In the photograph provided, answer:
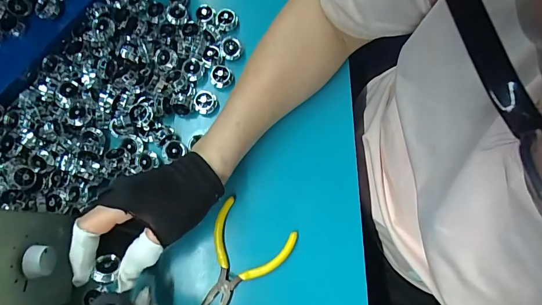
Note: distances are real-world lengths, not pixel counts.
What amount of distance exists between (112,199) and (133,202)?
1.6 cm

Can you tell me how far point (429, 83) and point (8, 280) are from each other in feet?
1.21

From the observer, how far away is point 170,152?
36.6 cm

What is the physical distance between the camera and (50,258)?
0.29 meters

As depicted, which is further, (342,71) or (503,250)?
(342,71)

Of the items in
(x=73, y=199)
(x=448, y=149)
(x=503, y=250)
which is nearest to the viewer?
(x=503, y=250)

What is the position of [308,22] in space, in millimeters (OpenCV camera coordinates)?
(36, -126, 340)

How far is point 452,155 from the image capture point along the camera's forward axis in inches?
11.69

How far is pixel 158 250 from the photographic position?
0.29m

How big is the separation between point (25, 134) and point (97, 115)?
0.07 metres

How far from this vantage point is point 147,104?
0.38 metres

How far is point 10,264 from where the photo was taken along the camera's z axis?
10.84 inches

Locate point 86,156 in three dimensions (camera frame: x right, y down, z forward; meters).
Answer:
(-0.191, 0.005, 0.366)

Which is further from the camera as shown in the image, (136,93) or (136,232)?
(136,93)

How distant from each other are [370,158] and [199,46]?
0.799 ft

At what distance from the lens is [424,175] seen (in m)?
0.33

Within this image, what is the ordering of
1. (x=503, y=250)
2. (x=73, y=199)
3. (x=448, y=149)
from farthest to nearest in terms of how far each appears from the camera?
(x=73, y=199) > (x=448, y=149) > (x=503, y=250)

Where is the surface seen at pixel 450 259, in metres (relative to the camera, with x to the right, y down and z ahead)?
(0.157, 0.094, 0.308)

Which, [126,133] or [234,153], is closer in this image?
[234,153]

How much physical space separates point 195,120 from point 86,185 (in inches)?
5.13

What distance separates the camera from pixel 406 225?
39.8 centimetres

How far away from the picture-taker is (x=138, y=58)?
38.3 centimetres
